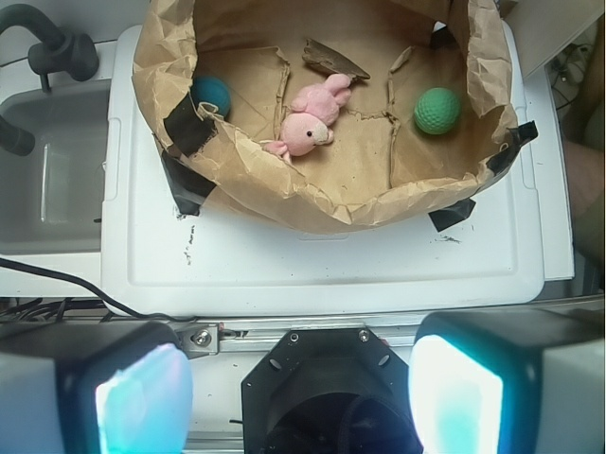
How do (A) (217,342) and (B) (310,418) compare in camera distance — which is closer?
(B) (310,418)

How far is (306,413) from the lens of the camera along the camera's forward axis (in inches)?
7.79

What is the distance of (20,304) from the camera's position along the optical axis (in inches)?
11.66

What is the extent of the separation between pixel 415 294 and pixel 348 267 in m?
0.064

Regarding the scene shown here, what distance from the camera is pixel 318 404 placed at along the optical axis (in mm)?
198

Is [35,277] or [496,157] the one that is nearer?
[496,157]

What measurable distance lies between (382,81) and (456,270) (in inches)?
7.49

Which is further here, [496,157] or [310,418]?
[310,418]

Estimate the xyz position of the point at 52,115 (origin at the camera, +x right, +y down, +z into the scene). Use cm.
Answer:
(-27.5, -13.5, 34.3)

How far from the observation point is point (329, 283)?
27.7cm

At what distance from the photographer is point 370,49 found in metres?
0.293

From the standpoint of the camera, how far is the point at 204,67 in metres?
0.296

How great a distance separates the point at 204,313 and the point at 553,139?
0.379m

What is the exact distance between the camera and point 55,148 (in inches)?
14.18

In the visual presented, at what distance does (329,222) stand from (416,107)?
0.174m

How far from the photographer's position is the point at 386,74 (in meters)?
0.292

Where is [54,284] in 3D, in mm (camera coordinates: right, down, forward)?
(-230, 52, 293)

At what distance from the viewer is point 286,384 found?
0.244m

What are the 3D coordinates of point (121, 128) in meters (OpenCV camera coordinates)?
(-0.160, -0.099, 0.292)

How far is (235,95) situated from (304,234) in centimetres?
14.8

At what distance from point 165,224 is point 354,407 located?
216mm

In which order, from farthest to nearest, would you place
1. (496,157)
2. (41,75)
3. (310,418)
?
(41,75) → (310,418) → (496,157)

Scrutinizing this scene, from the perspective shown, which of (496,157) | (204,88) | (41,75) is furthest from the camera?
(41,75)
